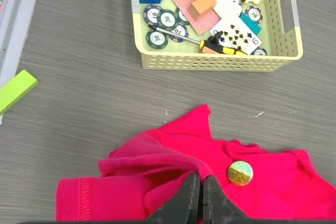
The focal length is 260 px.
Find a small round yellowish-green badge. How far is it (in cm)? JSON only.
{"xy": [239, 173], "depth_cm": 44.7}
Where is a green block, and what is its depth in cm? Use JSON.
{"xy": [10, 92], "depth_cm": 38.7}
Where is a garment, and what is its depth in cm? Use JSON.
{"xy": [285, 190], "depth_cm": 49.8}
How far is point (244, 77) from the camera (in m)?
0.523
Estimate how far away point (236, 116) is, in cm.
50.7
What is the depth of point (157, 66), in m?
0.454
